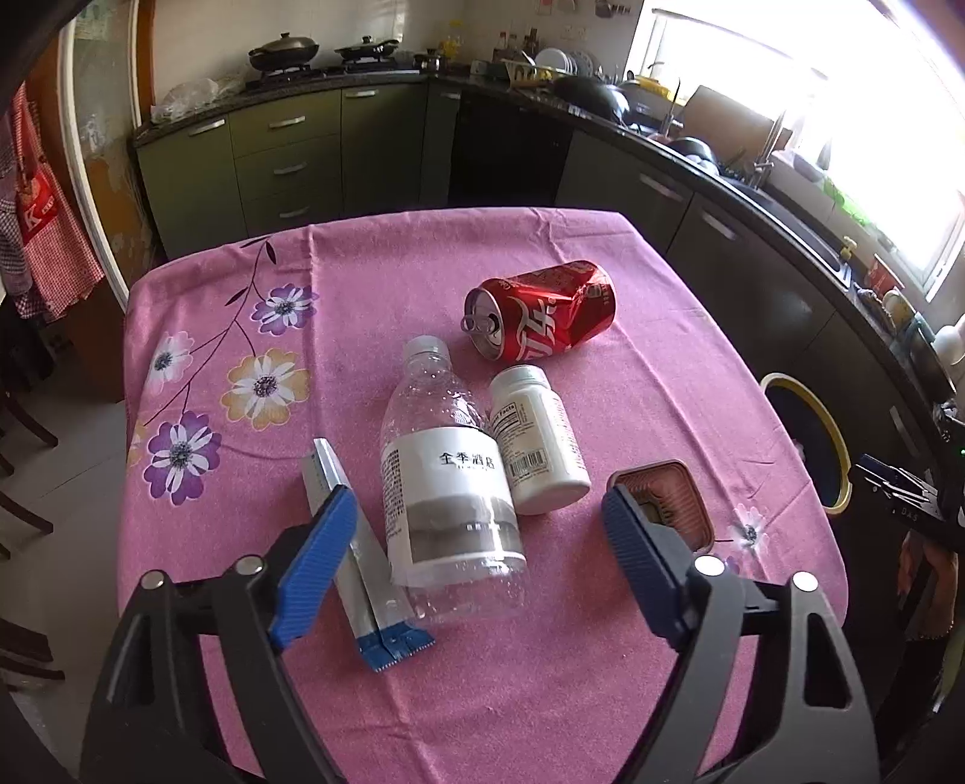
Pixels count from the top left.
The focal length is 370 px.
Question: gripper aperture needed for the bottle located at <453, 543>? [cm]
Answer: The bottle located at <453, 543>: about 5.9 centimeters.

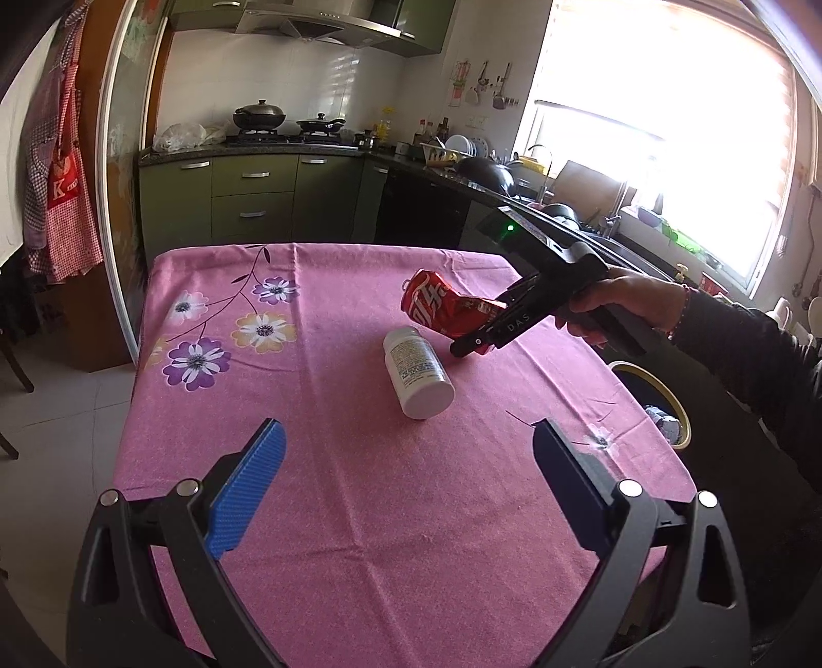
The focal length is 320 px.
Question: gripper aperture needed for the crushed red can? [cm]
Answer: The crushed red can: about 4.7 centimeters.

